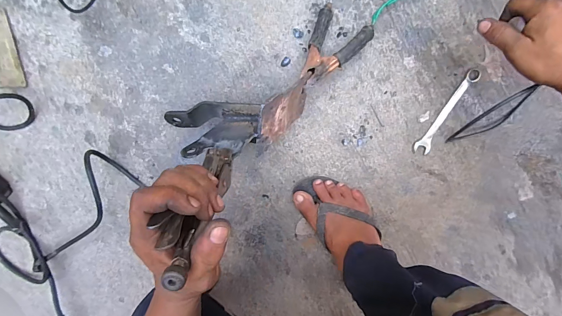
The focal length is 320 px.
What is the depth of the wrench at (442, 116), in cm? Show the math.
Edges: (477, 69), (414, 152)
Actual size across the line of sight ≈ 17.7 cm
Apparent size = √((477 - 414)² + (152 - 69)²) = 104 px
Distance from the camera = focal length · actual size / apparent size = 320 · 17.7 / 104 = 54.5 cm
